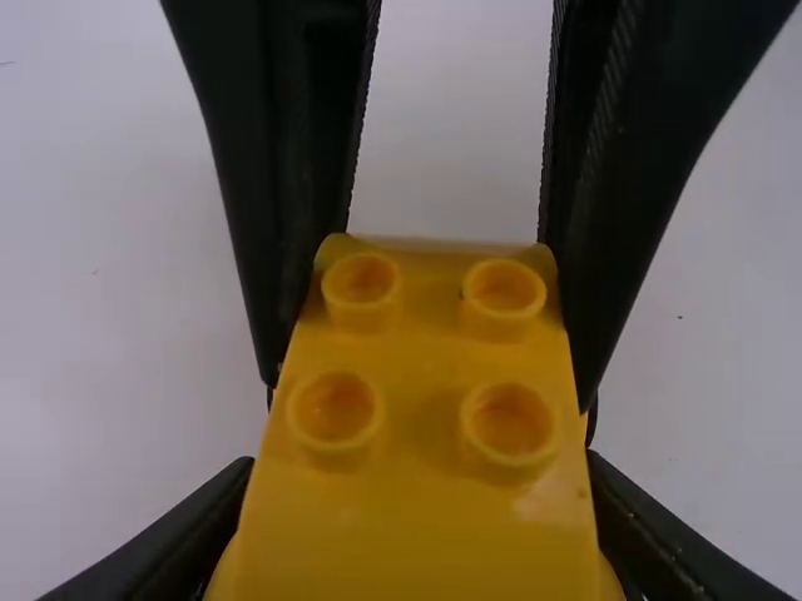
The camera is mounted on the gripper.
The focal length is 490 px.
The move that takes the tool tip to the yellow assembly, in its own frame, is 0.00 metres right, 0.04 metres up and 0.03 metres back.
